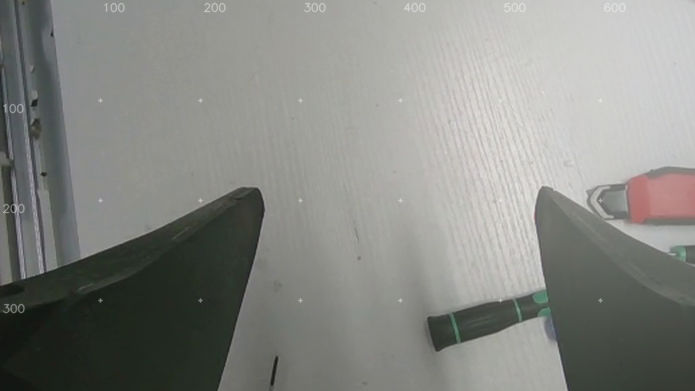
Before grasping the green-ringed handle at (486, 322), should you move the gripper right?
yes
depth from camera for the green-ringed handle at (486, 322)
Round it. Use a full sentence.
In camera coordinates, the green-ringed handle at (486, 322) has a depth of 11 in.
